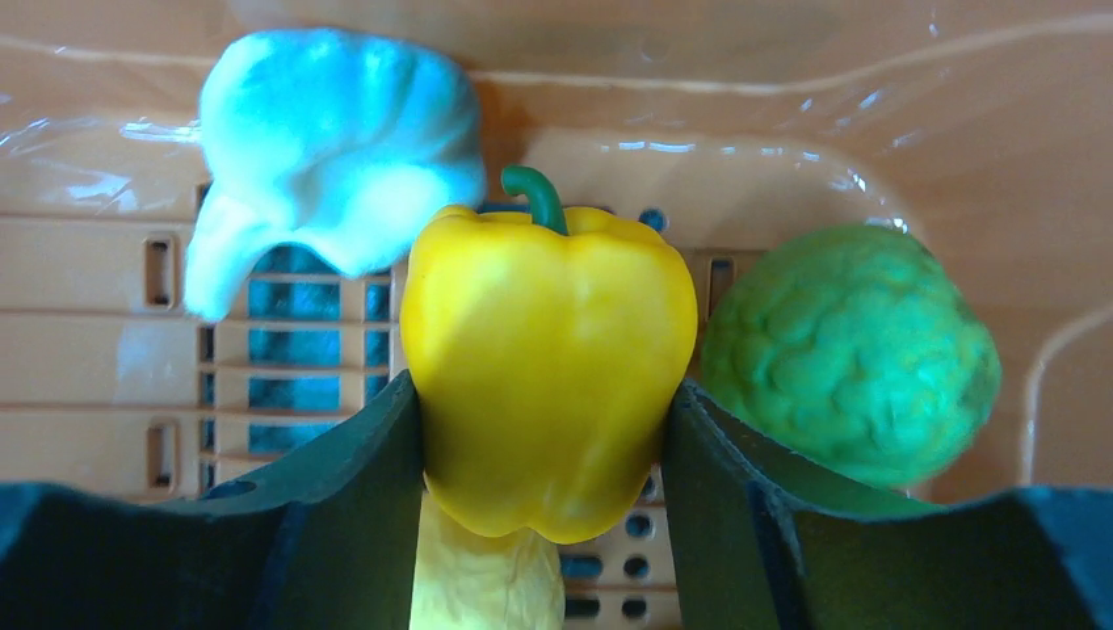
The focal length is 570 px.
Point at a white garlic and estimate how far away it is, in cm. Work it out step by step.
Pixel: (328, 158)
Opposite edges: (210, 174), (484, 174)
Span in the image = 484 − 210 = 274 px
True span ≈ 7.3 cm
Distance = focal length × true span / span in the image = 570 × 7.3 / 274 = 15.2 cm
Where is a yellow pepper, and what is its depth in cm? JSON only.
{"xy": [545, 347], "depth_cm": 11.1}
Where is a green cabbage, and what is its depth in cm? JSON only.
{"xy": [845, 347], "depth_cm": 13.5}
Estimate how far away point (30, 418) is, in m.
0.192
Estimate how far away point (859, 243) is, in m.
0.147
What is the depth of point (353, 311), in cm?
19.7
